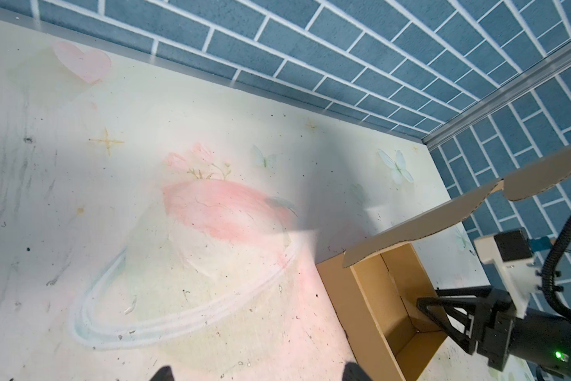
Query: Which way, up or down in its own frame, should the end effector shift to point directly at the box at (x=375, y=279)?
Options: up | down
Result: down
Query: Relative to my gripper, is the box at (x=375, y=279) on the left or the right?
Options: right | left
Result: right
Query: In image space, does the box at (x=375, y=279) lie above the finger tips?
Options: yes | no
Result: yes
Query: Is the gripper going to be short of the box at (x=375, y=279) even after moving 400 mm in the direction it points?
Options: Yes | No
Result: No
